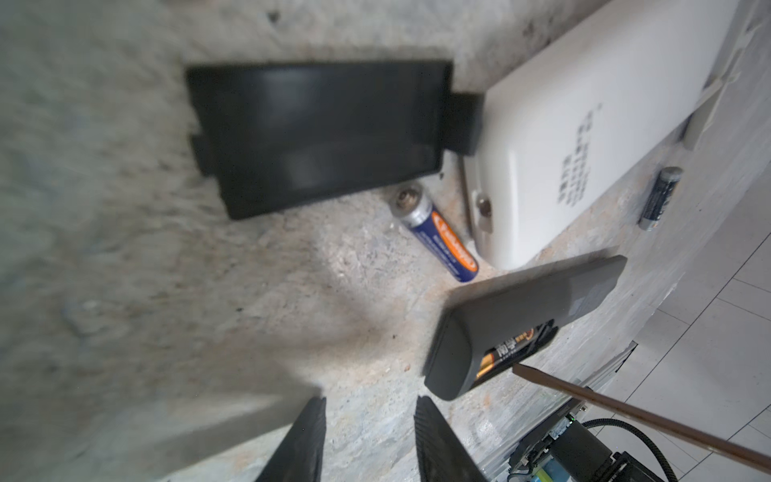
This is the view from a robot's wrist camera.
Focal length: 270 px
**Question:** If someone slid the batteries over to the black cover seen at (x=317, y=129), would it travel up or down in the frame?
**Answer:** up

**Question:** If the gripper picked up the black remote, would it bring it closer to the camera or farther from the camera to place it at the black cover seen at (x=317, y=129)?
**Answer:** closer

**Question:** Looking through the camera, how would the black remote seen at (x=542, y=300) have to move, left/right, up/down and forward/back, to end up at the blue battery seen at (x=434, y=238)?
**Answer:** 66 millimeters left / 25 millimeters up / 56 millimeters back

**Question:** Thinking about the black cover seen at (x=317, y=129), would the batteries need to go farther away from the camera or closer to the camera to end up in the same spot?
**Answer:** closer

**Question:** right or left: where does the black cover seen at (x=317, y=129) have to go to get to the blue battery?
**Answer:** right

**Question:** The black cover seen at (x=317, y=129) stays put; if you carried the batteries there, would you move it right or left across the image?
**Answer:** left

